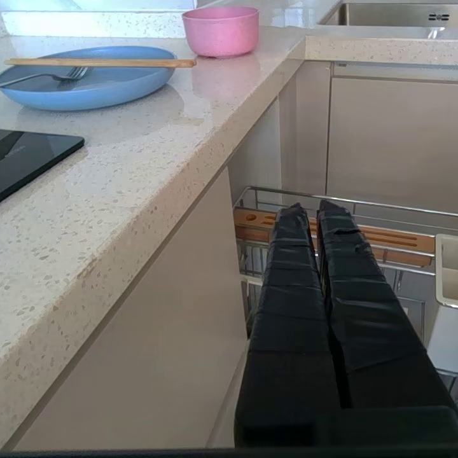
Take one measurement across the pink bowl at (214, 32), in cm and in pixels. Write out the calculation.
Actual size ≈ 10.8 cm
Endpoints: (185, 32), (259, 32)
Apparent size = 259 - 185 = 74 px
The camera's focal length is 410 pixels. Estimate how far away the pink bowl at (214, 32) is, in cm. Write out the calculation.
Depth = focal length × actual size / apparent size = 410 × 10.8 / 74 = 59.8 cm
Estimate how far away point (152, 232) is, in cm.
29.4
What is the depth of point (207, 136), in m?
0.372
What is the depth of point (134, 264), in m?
0.278
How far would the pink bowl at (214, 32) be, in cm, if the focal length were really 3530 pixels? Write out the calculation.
Depth = focal length × actual size / apparent size = 3530 × 10.8 / 74 = 515.2 cm
